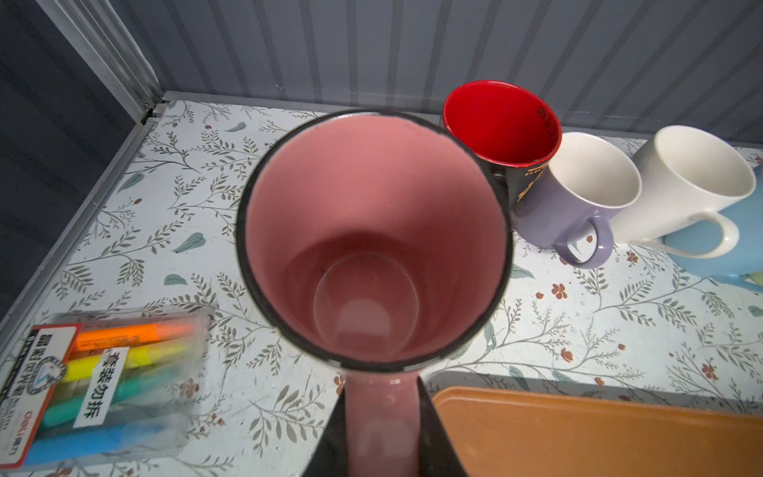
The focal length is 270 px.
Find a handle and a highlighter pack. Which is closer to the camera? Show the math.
Handle: at (382, 396), depth ≈ 6.7 cm
Highlighter pack: at (96, 403), depth ≈ 19.9 cm
Comparison: 6.7 < 19.9
Closer: handle
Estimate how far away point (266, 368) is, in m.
0.23
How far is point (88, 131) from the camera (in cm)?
35.3
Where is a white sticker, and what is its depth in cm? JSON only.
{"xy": [107, 371], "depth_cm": 20.8}
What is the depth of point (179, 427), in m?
0.21
